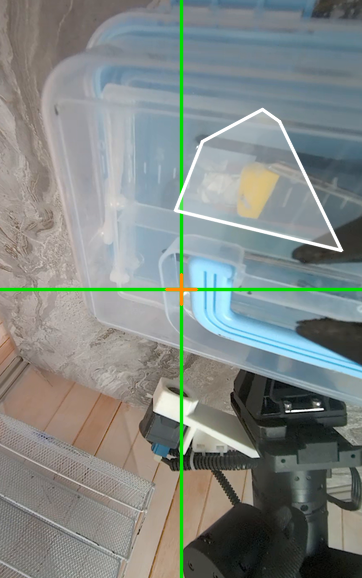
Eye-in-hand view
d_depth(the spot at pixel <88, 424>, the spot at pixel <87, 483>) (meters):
0.152
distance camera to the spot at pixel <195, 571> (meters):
0.206
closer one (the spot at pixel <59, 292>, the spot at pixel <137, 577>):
spot at pixel <59, 292>
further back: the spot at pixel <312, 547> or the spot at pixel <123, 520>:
spot at pixel <123, 520>
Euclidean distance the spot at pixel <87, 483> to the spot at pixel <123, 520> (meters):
0.101
